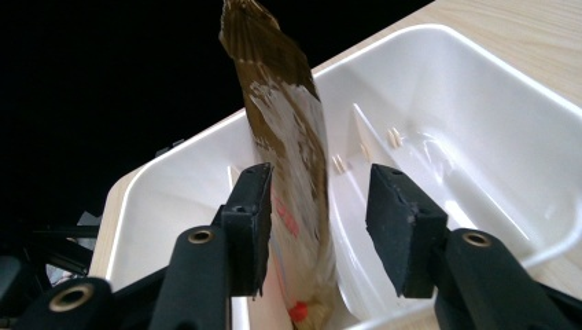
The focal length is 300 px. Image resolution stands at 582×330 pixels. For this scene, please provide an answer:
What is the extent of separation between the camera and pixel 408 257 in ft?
0.247

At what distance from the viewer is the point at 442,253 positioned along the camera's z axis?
0.070 metres

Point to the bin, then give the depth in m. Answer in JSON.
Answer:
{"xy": [468, 124], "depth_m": 0.194}

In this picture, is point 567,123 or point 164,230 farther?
point 164,230

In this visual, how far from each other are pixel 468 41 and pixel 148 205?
22.8 cm

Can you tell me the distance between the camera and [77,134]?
1.001m

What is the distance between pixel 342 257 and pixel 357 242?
0.015 meters

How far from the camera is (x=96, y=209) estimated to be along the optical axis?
1297 mm

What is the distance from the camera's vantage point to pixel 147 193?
0.218m

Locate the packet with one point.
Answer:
(288, 124)

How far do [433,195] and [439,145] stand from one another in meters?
0.044

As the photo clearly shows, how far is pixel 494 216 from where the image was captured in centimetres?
18.4

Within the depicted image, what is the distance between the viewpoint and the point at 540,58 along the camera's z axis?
24.8 cm

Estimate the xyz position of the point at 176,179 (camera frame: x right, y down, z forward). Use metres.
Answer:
(-0.087, 0.010, 0.229)

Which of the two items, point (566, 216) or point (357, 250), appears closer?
point (566, 216)

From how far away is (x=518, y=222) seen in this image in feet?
0.576

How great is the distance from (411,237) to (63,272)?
5.433ft

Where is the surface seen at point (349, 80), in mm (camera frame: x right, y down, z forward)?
(41, -59, 204)

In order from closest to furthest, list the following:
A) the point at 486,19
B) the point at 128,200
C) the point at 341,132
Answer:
the point at 128,200 < the point at 341,132 < the point at 486,19
